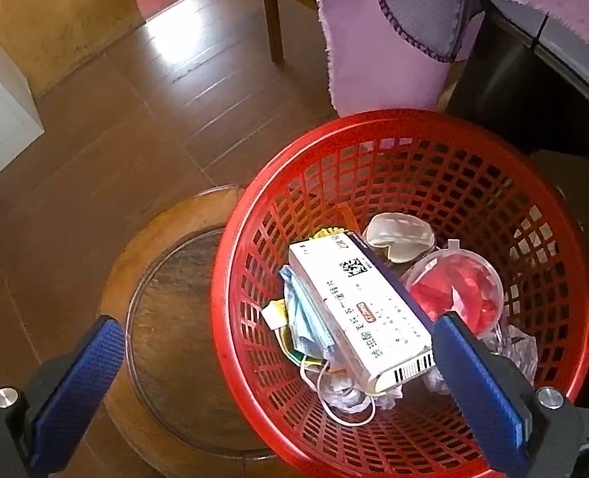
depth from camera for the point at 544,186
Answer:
approx. 7.1 in
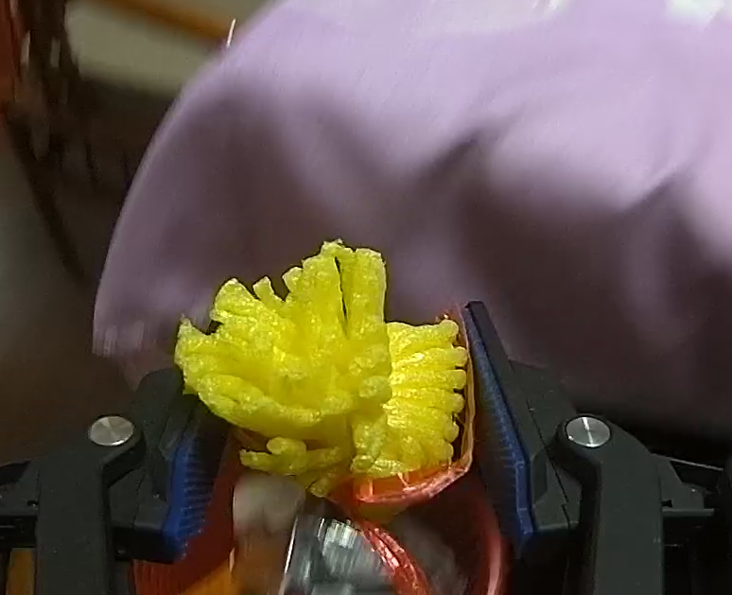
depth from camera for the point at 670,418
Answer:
approx. 7.6 in
